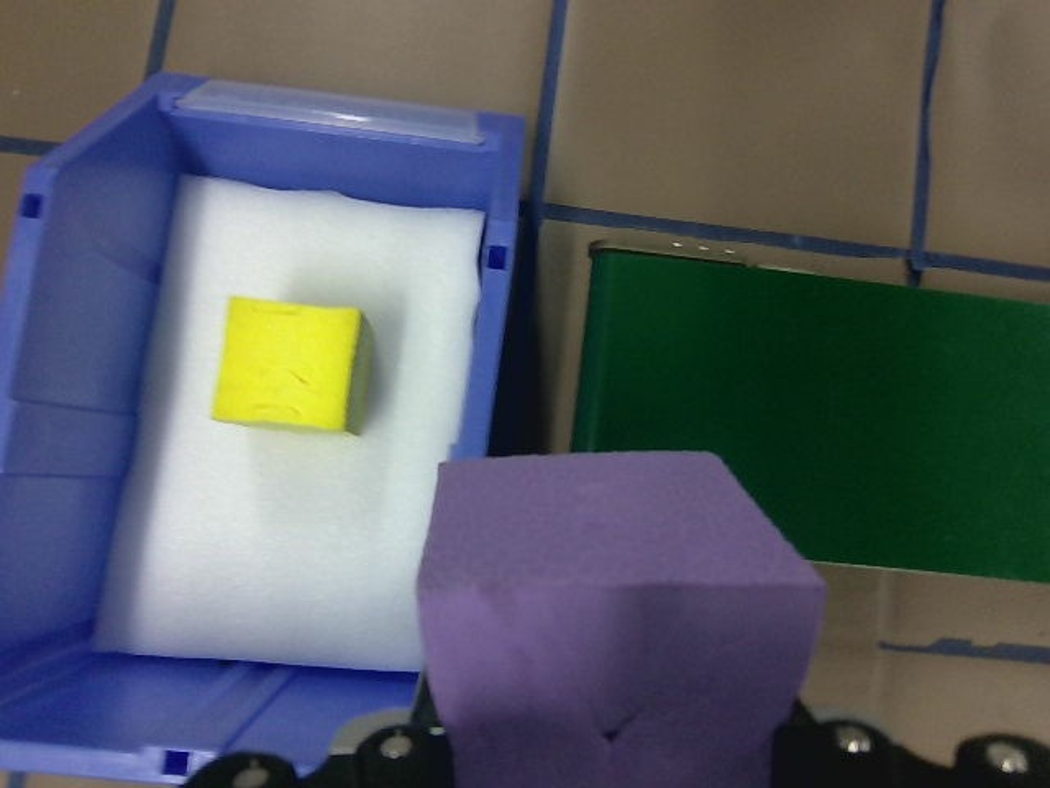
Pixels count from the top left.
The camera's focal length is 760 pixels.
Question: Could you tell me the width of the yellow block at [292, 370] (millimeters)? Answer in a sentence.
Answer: The real width of the yellow block at [292, 370] is roughly 64 mm.

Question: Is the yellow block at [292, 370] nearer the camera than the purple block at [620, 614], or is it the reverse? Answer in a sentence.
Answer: Depth-wise, of the yellow block at [292, 370] and the purple block at [620, 614], the nearer is the purple block.

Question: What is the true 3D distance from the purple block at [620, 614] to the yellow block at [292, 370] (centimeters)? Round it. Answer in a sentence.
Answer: Between the purple block at [620, 614] and the yellow block at [292, 370], the distance is 27 cm.

